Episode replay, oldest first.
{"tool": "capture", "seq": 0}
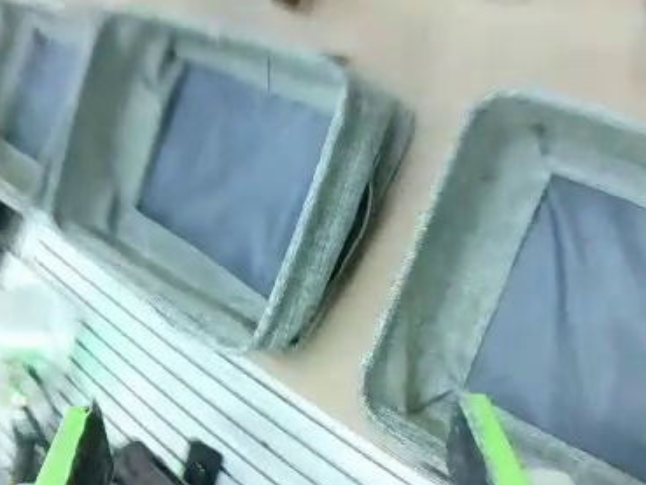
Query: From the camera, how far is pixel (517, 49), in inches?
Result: 17.8
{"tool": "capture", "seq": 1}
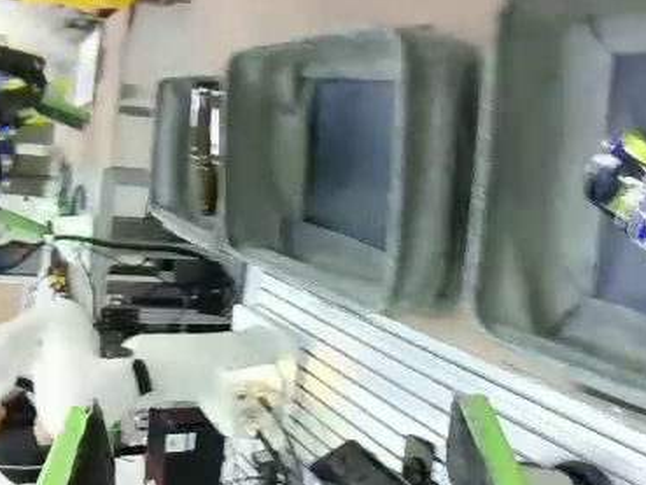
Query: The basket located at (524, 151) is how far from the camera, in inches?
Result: 15.9
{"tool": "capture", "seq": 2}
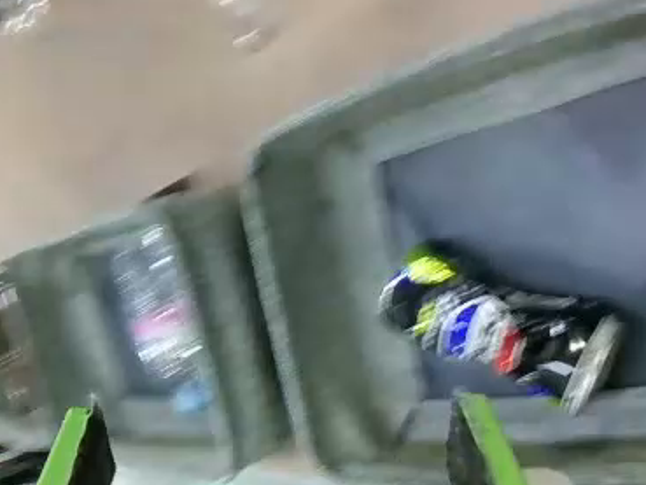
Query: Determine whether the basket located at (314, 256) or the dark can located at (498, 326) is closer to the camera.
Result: dark can
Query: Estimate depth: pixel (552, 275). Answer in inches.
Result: 13.8
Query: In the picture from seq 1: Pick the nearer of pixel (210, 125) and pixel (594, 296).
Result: pixel (594, 296)
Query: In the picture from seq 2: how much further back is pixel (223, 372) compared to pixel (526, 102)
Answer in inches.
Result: 4.0
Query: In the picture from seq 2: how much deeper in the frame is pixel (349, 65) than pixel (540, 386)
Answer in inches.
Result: 4.2
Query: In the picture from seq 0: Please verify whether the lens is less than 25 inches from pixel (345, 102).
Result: Yes.
